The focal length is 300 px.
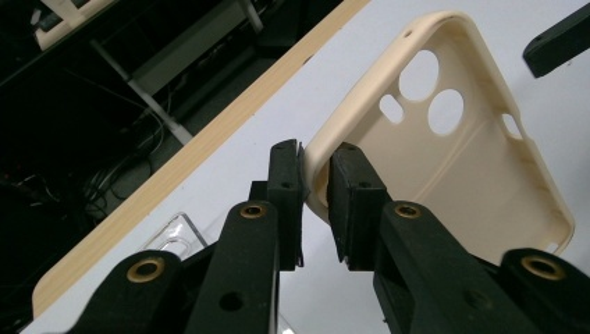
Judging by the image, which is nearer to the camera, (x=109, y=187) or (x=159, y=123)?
(x=109, y=187)

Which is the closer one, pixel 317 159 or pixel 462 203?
pixel 317 159

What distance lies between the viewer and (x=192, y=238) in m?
0.347

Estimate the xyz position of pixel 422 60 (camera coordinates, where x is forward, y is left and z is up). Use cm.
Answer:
(37.3, -15.9, 13.2)

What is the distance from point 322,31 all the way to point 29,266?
4.504 feet

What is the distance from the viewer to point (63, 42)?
81.7 centimetres

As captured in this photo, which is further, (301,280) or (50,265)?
(50,265)

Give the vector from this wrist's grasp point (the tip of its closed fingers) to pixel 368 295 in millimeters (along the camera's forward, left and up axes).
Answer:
(129, -49, -101)

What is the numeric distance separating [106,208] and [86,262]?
4.258ft

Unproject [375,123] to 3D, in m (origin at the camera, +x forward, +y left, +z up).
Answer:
(0.114, -0.030, 0.017)

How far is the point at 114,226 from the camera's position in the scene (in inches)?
17.55

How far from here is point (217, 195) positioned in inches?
14.74

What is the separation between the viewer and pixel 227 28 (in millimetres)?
1669

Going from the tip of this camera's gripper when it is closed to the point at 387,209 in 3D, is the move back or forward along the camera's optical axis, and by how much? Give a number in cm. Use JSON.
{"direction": "back", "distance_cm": 3.8}

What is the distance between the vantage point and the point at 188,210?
0.377 metres

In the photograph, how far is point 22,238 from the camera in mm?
1157

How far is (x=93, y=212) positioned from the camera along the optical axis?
154.7 cm

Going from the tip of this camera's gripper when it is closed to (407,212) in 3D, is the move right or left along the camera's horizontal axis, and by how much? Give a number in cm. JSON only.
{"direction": "right", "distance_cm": 1.7}

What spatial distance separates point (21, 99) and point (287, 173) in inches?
70.01

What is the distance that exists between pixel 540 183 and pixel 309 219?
193mm

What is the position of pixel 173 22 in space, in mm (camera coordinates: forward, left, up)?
(1738, 701, 835)

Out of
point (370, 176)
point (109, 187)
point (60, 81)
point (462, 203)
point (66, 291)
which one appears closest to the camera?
point (370, 176)

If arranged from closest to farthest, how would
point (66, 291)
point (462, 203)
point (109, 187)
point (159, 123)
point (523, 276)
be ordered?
point (523, 276), point (462, 203), point (66, 291), point (109, 187), point (159, 123)

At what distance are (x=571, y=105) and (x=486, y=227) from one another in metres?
0.211

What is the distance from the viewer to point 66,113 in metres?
1.438

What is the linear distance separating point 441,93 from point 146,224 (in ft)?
1.288

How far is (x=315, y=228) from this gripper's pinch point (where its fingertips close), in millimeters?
192
